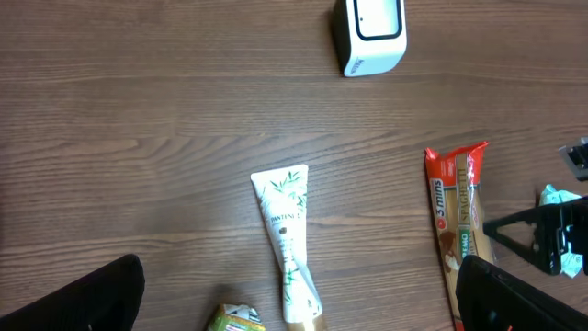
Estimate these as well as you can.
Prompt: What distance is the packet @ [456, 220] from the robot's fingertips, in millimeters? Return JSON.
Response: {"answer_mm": 394}

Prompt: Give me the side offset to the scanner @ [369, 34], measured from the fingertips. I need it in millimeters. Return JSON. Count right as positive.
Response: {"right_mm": 104}

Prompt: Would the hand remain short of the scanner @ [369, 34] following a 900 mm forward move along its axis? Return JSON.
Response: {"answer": false}

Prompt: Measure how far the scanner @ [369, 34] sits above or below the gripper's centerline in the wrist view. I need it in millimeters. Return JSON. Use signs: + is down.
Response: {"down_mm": -55}

